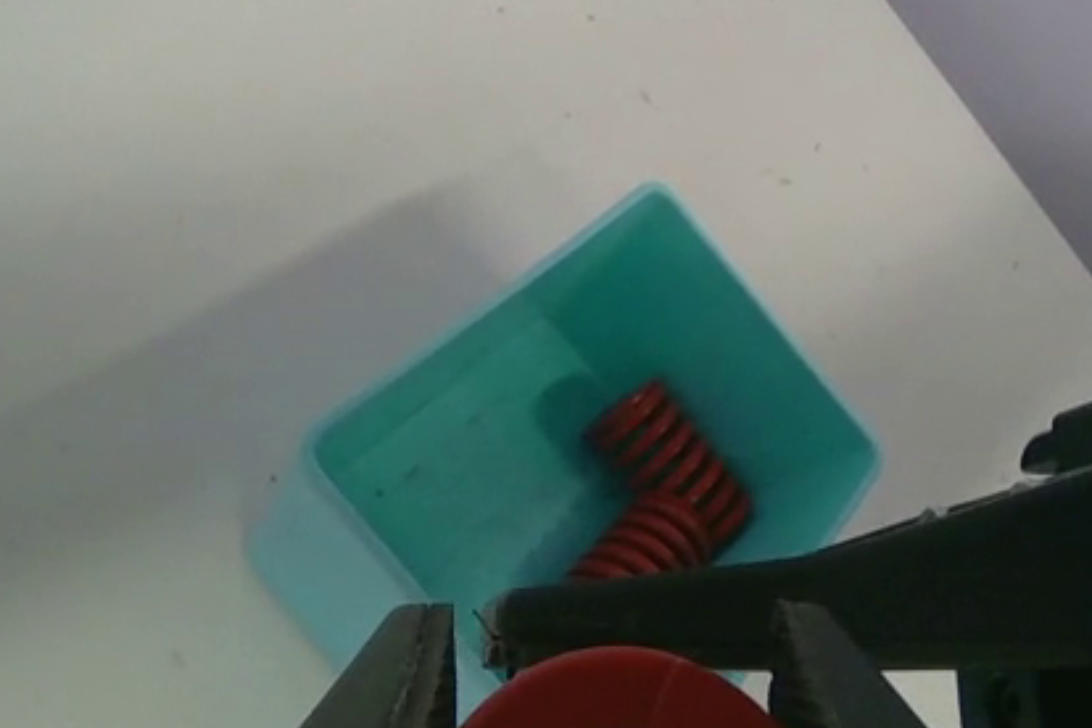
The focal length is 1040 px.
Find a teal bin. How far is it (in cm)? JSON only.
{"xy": [455, 489], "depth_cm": 29.8}
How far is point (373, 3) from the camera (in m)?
0.368
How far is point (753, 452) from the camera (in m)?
0.321
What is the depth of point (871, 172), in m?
0.512
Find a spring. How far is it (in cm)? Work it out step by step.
Pixel: (650, 439)
Opposite edges: (618, 403), (735, 535)
Span in pixels = √((735 - 618)² + (535 - 403)²) = 176 px
True span ≈ 5.3 cm
Distance from the camera = focal length · true span / span in pixels = 1040 · 5.3 / 176 = 31.3 cm
